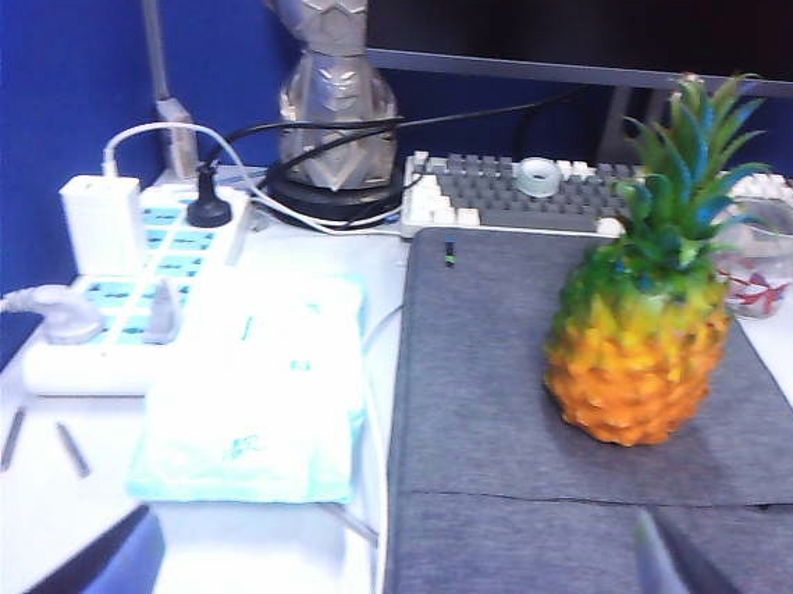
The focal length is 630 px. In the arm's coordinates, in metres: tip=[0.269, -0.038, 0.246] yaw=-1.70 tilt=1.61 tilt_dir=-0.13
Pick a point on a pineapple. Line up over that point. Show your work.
Pineapple: pixel (642, 322)
Going straight down, the gripper lands: below the picture
Gap right in the picture ≈ 0.117 m
Gap up in the picture ≈ 0.232 m
Picture right, in the arm's axes = (cos(yaw), sin(yaw)) = (cos(-1.70), sin(-1.70)) = (-0.129, -0.992)
Picture up, in the arm's axes = (-sin(yaw), cos(yaw)) = (0.992, -0.129)
Move = gap right · picture right + gap up · picture up = 0.117 · (-0.129, -0.992) + 0.232 · (0.992, -0.129) = (0.215, -0.146) m
Target = tip + move = (0.269, -0.038) + (0.215, -0.146) = (0.484, -0.184) m
Distance to move = √(0.215² + (-0.146)²) = 0.260 m
Lined up to begin with (within 0.02 m)? 0.260 ≥ 0.02, so no
